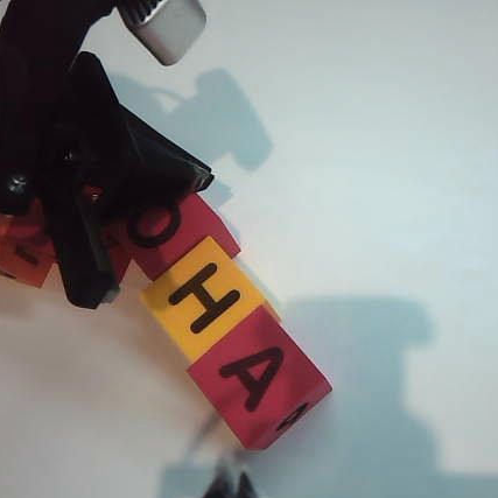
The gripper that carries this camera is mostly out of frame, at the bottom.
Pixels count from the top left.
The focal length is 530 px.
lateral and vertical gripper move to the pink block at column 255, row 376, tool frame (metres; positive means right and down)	(-0.008, 0.095)
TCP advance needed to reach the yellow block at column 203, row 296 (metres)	0.168
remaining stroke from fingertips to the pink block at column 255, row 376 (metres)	0.134
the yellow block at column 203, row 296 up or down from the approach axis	down
